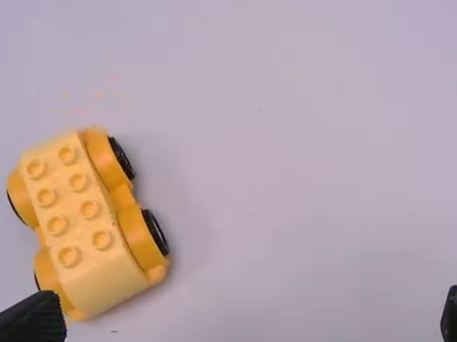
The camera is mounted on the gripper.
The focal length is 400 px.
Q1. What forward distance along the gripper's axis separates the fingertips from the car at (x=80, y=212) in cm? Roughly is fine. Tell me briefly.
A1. Something like 8 cm.

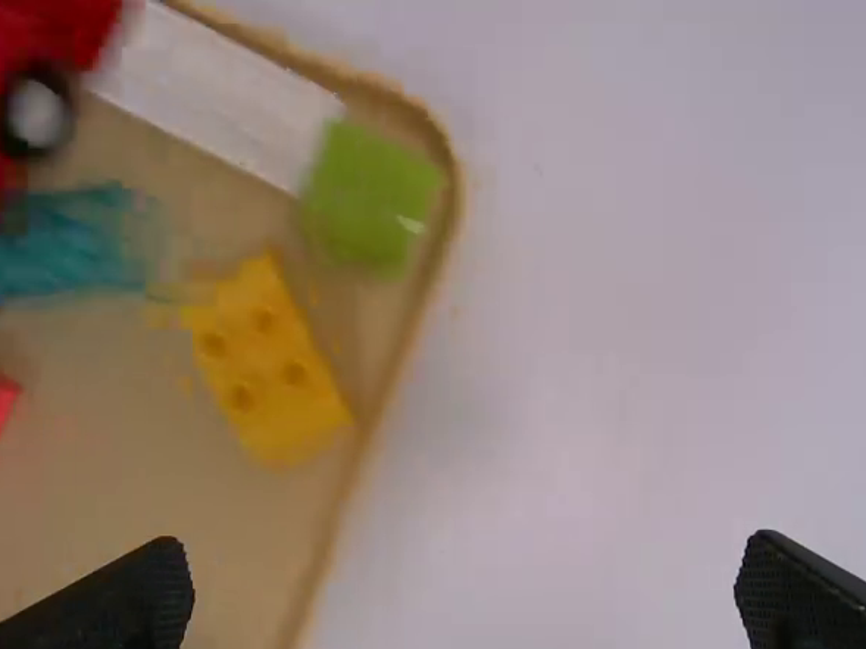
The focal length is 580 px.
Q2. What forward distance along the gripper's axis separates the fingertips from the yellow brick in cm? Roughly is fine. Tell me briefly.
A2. Something like 8 cm.

